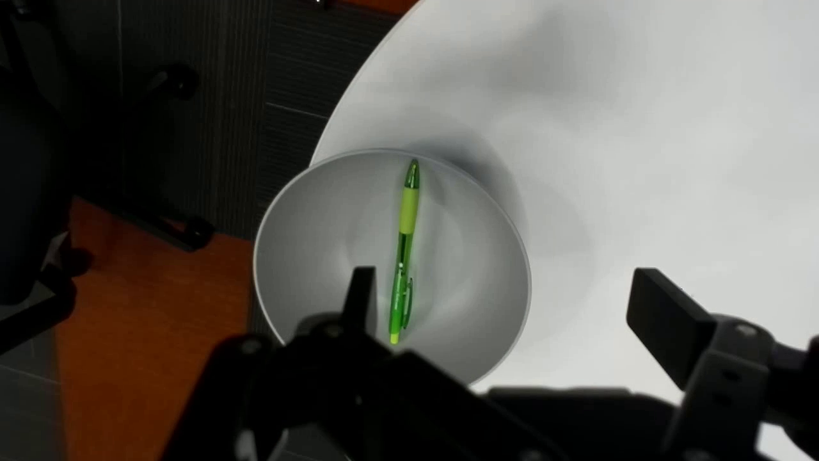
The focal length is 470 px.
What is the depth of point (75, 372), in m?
1.51
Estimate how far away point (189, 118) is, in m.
1.13
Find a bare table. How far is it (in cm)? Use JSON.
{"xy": [640, 159], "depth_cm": 30.2}
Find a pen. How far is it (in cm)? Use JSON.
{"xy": [408, 210], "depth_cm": 31.5}
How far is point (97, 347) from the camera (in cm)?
146.0
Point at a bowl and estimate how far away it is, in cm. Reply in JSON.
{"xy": [487, 288], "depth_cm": 33.0}
